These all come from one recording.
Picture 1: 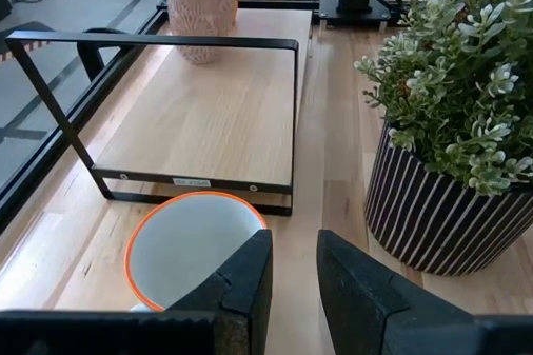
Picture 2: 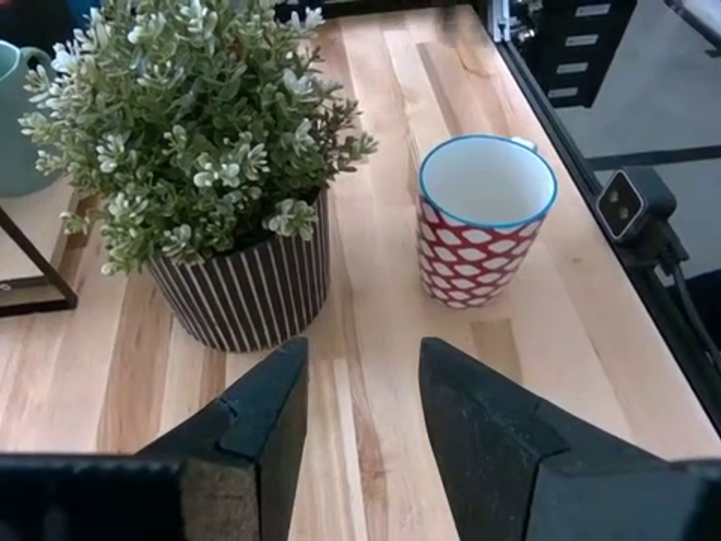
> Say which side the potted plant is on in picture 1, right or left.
right
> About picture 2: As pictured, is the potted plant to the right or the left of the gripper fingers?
left
